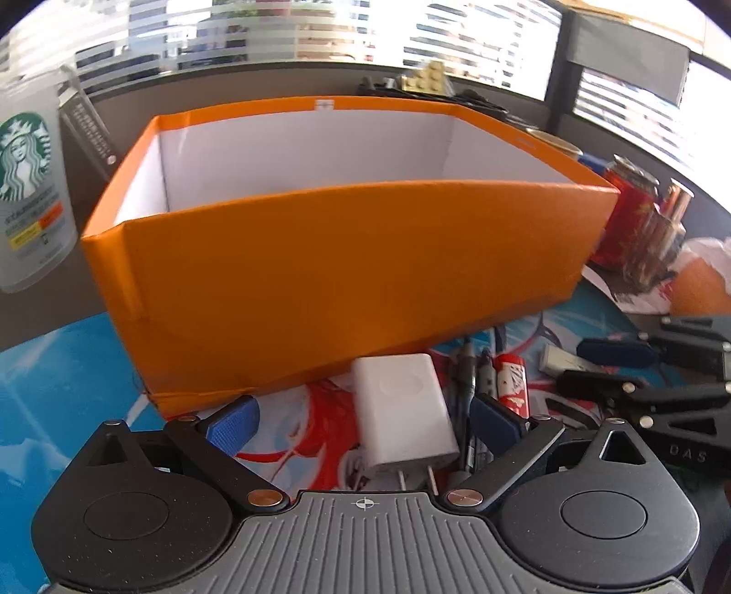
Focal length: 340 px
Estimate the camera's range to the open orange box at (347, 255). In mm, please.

approximately 118 mm

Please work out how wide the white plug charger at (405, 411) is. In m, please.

approximately 0.039 m

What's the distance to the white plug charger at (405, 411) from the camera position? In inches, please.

approximately 5.5 in

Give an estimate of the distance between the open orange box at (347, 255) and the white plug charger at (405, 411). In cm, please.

approximately 6.9 cm

